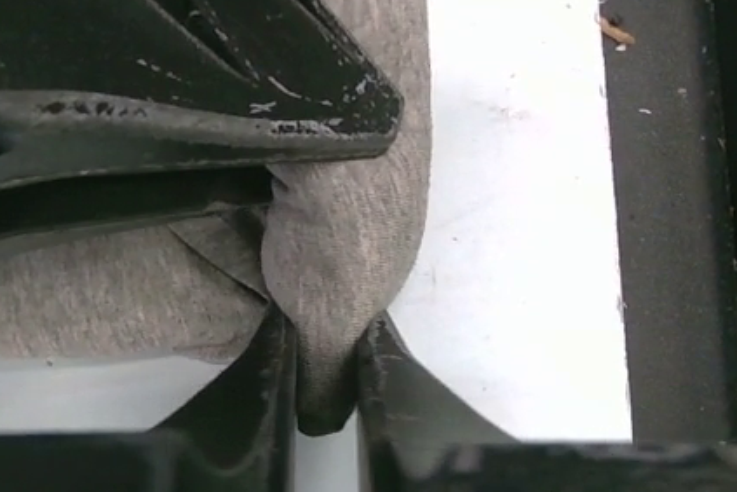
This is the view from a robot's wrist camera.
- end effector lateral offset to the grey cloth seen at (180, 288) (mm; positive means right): -32
